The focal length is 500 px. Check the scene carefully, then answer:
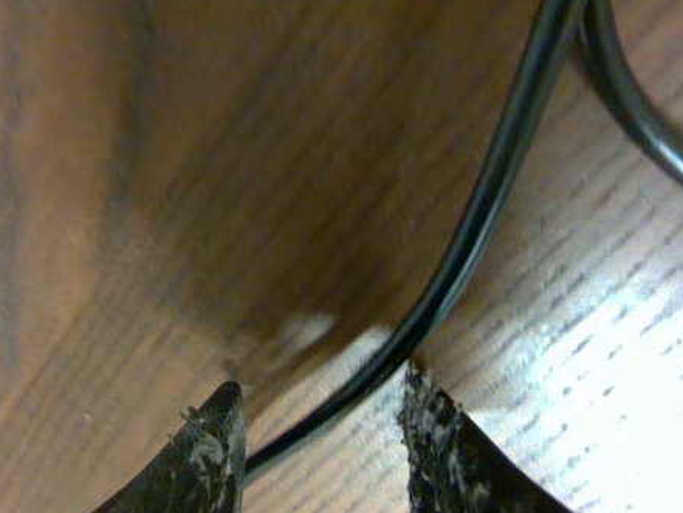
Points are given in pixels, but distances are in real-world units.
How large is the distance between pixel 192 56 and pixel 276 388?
0.213ft

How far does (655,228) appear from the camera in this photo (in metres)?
0.078

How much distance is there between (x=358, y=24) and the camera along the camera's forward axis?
0.074 metres

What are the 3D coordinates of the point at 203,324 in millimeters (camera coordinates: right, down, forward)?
(-28, 14, 100)

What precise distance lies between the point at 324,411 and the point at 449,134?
2.36 inches

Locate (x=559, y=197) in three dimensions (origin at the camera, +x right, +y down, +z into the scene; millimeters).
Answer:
(34, -9, 79)

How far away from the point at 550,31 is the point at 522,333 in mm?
48

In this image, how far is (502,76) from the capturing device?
0.073 meters

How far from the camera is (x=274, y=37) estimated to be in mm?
77

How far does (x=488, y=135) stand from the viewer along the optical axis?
0.077 meters

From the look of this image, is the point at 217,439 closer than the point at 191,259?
Yes

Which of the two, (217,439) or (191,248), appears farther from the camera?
(191,248)

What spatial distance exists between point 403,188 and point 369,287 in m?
0.019

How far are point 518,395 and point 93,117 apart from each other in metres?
0.092

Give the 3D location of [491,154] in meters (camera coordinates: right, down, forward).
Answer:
(0.023, -0.016, 0.078)

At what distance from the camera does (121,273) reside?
99 mm

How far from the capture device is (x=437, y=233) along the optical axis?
84mm

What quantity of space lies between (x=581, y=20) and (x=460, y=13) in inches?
0.64

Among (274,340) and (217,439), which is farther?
(274,340)

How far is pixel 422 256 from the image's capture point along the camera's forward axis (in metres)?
0.086

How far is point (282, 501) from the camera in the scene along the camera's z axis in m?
0.116
